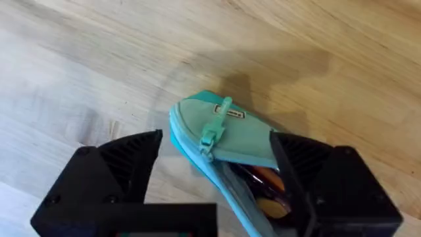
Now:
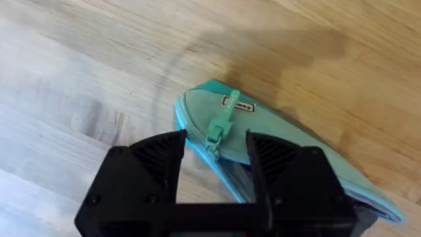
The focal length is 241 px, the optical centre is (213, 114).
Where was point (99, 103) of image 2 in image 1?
[95, 111]
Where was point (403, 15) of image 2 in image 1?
[377, 34]
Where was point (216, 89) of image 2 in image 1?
[209, 98]
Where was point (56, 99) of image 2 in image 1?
[52, 108]
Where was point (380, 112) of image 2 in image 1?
[360, 122]
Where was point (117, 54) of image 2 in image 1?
[114, 65]
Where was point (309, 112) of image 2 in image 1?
[295, 122]
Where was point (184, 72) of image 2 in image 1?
[178, 83]
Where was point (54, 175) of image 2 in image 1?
[47, 183]
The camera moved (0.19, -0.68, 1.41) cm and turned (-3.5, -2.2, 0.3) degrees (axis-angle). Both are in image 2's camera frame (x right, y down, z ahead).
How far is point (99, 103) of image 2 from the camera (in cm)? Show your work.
Same point in image 1: (95, 111)
Lens distortion: small
Corrected for the turn = (95, 111) rotated by (3.5, 2.2, -0.3) degrees = (106, 97)
Shift in x = 106 - 99 = 7 px, too small to triangulate
Depth by eye: about 28.7 cm
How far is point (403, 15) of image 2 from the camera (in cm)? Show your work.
Same point in image 1: (377, 34)
Lens distortion: small
Corrected for the turn = (377, 34) rotated by (3.5, 2.2, -0.3) degrees = (394, 14)
Shift in x = 394 - 403 = -9 px, too small to triangulate
Depth by eye: about 25.3 cm
